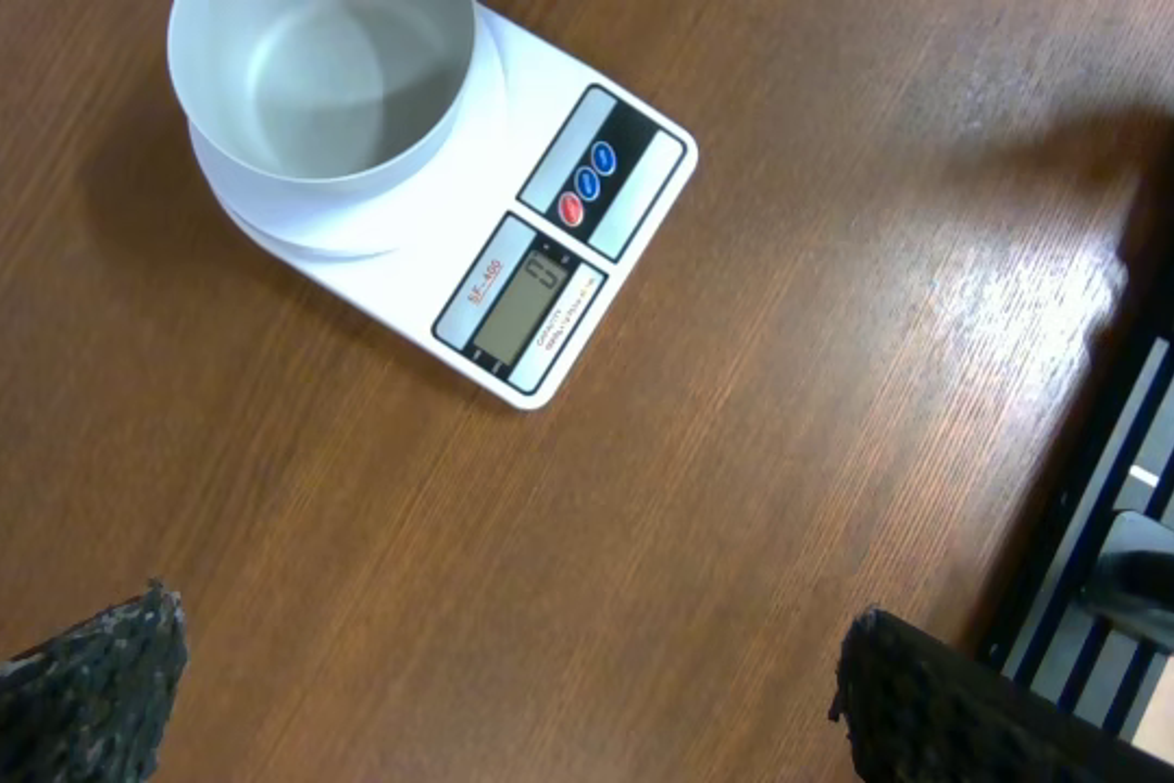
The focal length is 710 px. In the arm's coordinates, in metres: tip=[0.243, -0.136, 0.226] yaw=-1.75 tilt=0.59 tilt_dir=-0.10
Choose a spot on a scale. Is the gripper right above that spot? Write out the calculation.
Scale: pixel (481, 257)
Where the gripper would land: (546, 530)
Gap right in the picture ≈ -0.030 m
Gap up in the picture ≈ 0.124 m
Picture right, in the arm's axes = (cos(yaw), sin(yaw)) = (cos(-1.75), sin(-1.75)) = (-0.178, -0.984)
Picture up, in the arm's axes = (-sin(yaw), cos(yaw)) = (0.984, -0.178)
Move = gap right · picture right + gap up · picture up = -0.030 · (-0.178, -0.984) + 0.124 · (0.984, -0.178) = (0.127, 0.007) m
Goal = tip + move = (0.243, -0.136) + (0.127, 0.007) = (0.370, -0.129) m
Length of the move = √(0.127² + 0.007²) = 0.127 m
Lined up (within 0.02 m)? 0.127 ≥ 0.02, so no
